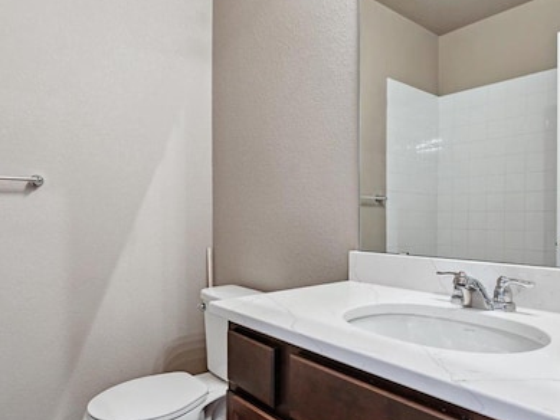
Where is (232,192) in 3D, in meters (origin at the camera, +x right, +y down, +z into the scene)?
(-0.21, -0.08, 1.97)

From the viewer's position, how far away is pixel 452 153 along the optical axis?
1.20m

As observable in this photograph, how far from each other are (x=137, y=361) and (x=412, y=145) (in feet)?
4.70

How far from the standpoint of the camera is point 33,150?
5.42ft

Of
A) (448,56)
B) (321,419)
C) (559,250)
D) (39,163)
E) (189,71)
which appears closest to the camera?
(321,419)

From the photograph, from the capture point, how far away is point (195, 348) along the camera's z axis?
2019mm

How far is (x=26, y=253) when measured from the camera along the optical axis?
163cm

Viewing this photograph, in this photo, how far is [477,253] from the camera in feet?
3.68

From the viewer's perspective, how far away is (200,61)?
6.83ft

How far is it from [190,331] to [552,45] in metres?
1.75

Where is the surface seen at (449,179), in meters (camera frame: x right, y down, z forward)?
(0.49, -0.09, 1.21)

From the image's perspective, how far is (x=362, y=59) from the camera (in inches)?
55.4

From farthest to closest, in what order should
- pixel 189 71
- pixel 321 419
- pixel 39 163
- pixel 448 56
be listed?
pixel 189 71
pixel 39 163
pixel 448 56
pixel 321 419

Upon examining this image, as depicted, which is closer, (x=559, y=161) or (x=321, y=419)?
(x=321, y=419)

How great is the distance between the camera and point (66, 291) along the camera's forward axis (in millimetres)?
1700

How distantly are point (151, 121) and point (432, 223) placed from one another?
1279 millimetres

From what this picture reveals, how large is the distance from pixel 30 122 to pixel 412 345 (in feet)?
5.16

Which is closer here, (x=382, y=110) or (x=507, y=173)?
(x=507, y=173)

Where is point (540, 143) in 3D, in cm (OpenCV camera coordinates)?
(64, -16, 103)

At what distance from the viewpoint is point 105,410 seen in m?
1.34

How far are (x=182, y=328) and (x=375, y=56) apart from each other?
1.41 metres

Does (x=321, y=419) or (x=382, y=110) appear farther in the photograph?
(x=382, y=110)

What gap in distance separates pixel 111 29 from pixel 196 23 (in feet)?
1.35
